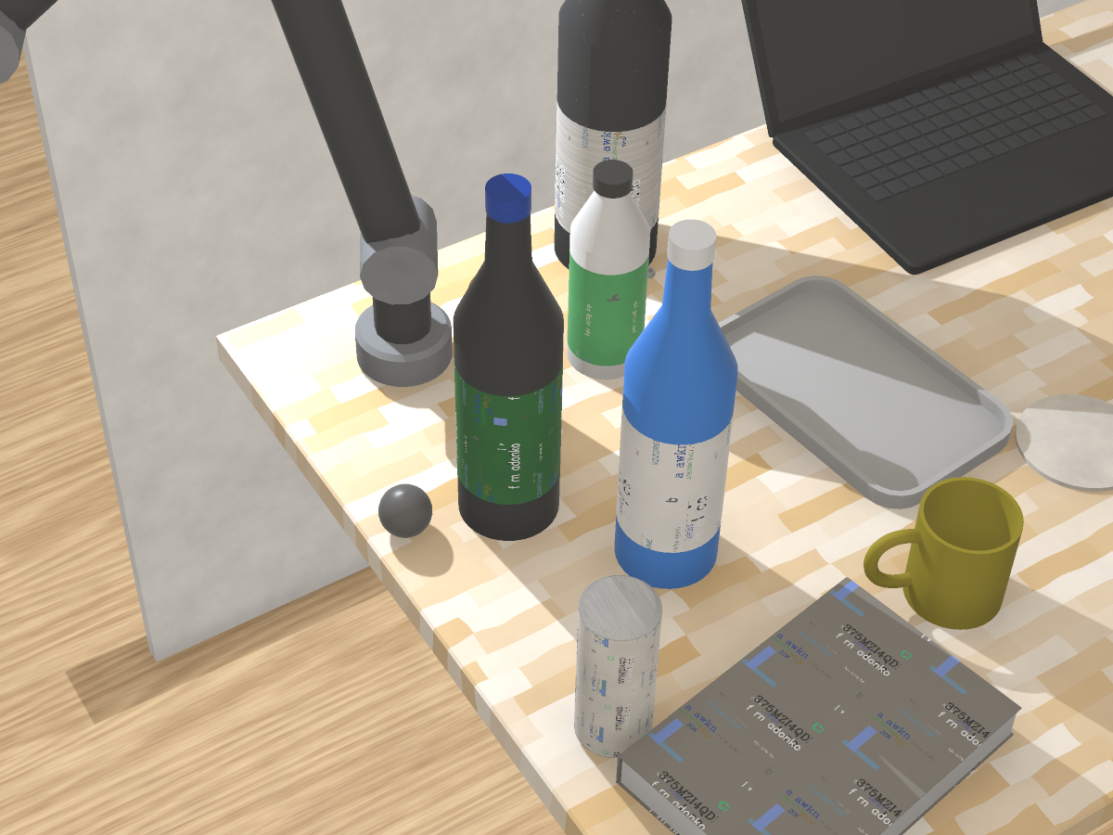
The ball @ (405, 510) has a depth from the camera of 1.43 m.
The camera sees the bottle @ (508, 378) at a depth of 1.34 m.
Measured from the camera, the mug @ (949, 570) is 1.36 m away.
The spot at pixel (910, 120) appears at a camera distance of 1.81 m.
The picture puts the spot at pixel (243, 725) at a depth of 2.32 m.
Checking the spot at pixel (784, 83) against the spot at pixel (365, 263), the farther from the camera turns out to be the spot at pixel (784, 83).
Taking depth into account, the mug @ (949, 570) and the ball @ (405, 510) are 0.39 m apart.
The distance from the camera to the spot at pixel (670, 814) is 1.28 m.
